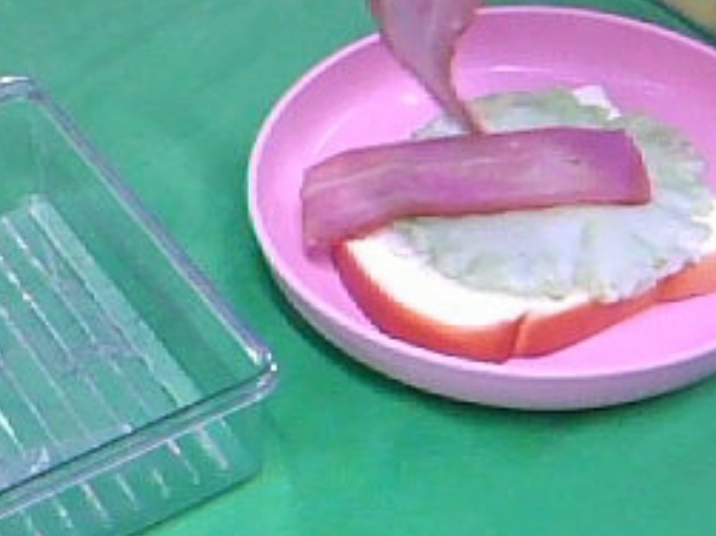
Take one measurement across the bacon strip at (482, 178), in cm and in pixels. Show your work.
Physical size ≈ 12.4 cm
Edge pixels: (302, 206), (641, 154)
Apparent size = √((641 - 302)² + (206 - 154)²) = 343 px
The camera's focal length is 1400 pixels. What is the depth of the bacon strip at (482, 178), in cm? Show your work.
Depth = focal length · physical size / apparent size = 1400 · 12.4 / 343 = 50.6 cm
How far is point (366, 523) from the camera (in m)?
0.45
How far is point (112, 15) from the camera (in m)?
0.65
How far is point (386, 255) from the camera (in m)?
0.50
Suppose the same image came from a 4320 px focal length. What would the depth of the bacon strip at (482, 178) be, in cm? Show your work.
Depth = focal length · physical size / apparent size = 4320 · 12.4 / 343 = 156.2 cm
